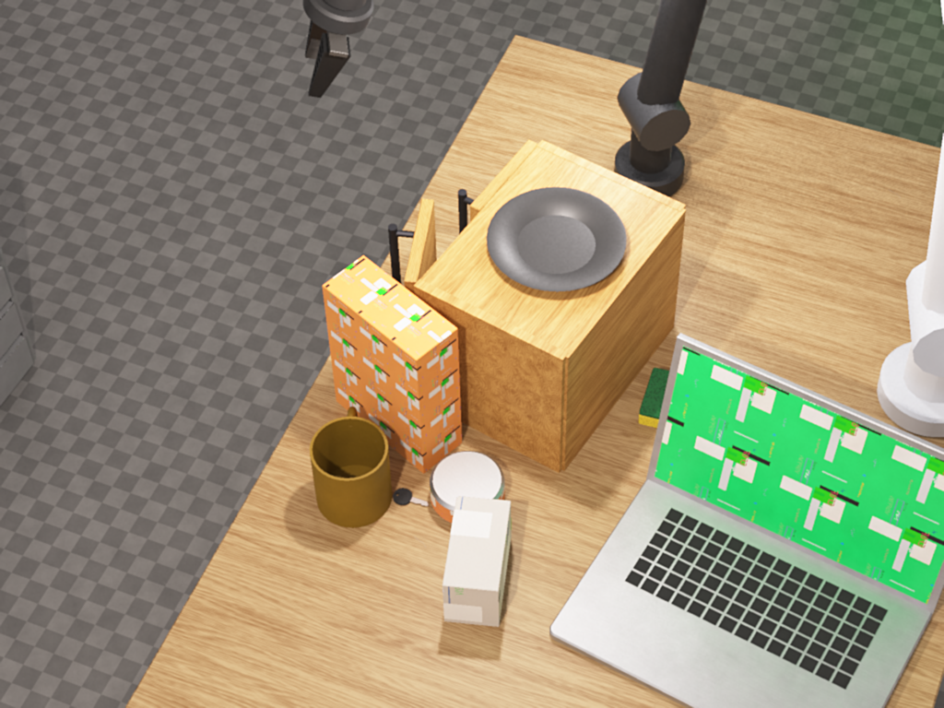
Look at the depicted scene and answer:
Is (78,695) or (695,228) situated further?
(78,695)

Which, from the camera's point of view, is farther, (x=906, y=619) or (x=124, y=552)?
(x=124, y=552)

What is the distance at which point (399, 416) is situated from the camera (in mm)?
2172

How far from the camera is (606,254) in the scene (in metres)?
2.128

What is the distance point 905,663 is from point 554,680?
373mm

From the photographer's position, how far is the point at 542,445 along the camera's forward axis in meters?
2.196

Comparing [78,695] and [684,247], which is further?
[78,695]

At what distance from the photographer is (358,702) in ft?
6.689

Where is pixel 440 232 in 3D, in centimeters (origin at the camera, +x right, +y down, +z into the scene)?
(-4.0, -15.4, 245.0)

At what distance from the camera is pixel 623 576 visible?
211.5 cm

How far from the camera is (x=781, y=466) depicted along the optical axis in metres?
2.079

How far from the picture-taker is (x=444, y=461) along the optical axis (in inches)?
86.10

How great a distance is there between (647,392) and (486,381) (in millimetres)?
209

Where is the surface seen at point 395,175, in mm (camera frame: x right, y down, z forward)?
(-148, -344, 3711)

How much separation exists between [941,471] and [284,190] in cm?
196.6

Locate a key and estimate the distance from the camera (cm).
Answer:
(407,498), 219.4 cm

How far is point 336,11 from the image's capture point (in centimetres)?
205.9

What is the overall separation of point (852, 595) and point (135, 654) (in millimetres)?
1379
